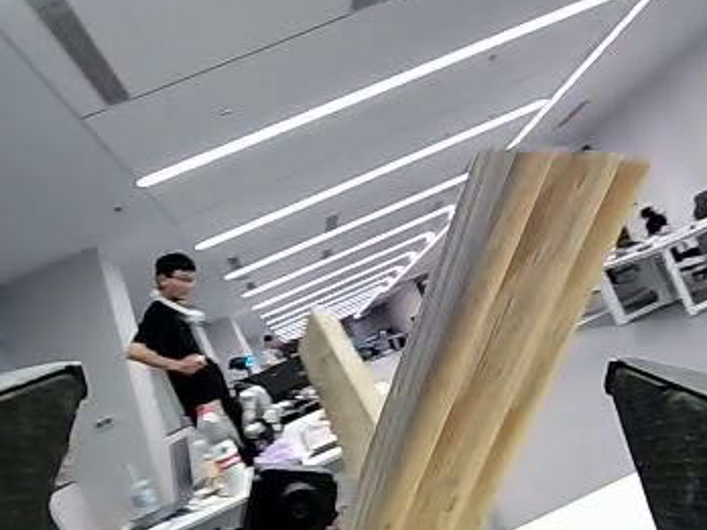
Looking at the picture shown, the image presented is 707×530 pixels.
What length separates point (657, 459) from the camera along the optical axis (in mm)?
81

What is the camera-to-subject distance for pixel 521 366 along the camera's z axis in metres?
0.166

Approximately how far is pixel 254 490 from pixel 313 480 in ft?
0.095

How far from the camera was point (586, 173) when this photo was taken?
15.3cm

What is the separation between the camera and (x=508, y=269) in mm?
159

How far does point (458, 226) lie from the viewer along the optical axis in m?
0.174

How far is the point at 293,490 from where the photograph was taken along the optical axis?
0.281 metres

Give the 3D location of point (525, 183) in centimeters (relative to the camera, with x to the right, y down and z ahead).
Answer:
(4.1, -1.9, 15.4)

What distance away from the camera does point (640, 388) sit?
89 mm

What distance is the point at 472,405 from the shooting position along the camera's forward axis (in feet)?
0.556

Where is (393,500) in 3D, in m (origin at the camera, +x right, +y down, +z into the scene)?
(0.012, 0.071, 0.180)

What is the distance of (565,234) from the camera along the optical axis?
155 mm

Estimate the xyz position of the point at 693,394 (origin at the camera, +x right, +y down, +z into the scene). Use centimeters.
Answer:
(4.2, 1.6, 7.7)
